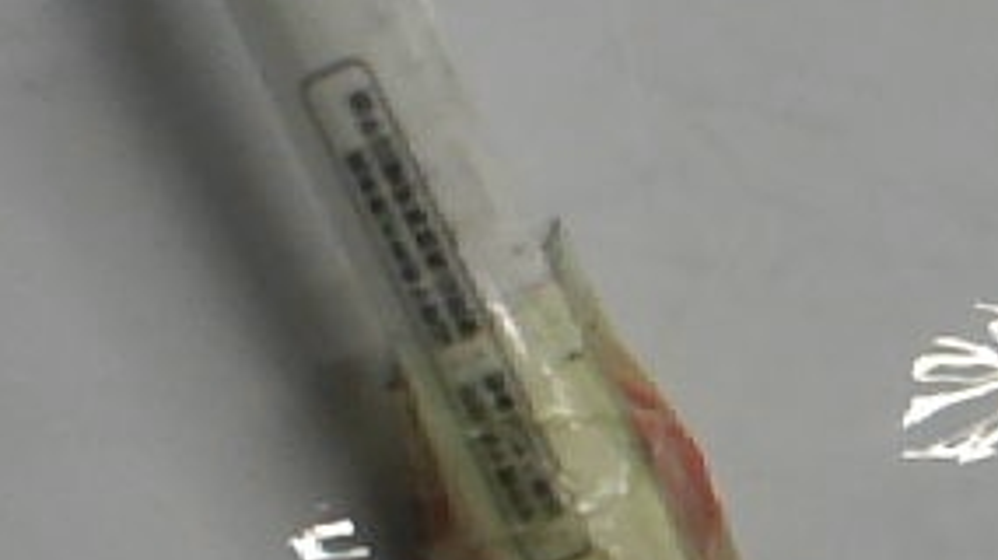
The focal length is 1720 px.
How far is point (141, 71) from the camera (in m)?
0.160
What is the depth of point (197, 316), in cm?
16.2
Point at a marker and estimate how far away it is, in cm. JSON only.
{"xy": [579, 540], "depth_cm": 15.3}
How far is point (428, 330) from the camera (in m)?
0.148
